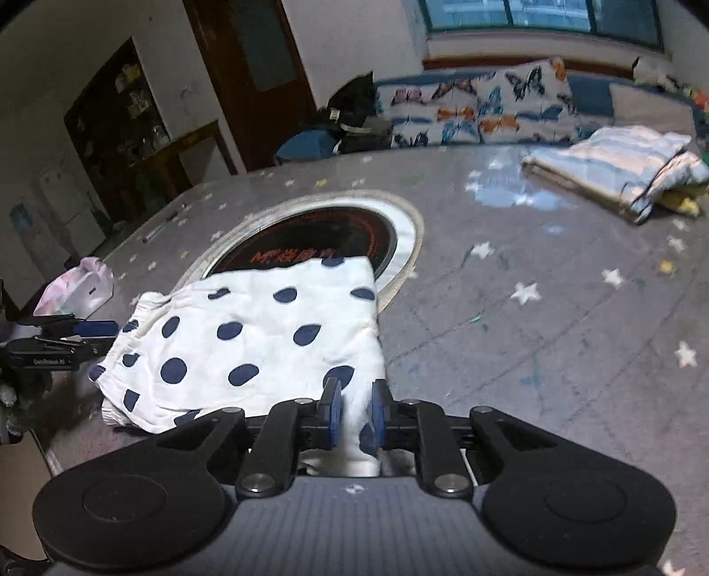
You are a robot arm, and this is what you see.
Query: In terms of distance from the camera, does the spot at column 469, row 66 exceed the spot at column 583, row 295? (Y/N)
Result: Y
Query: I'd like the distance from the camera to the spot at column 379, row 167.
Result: 51.7 cm
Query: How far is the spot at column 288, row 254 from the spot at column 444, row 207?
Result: 19.4 cm
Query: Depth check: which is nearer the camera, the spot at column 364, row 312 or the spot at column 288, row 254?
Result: the spot at column 364, row 312
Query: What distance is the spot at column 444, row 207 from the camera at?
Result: 36.5 cm
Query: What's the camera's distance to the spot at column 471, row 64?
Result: 175.6 cm
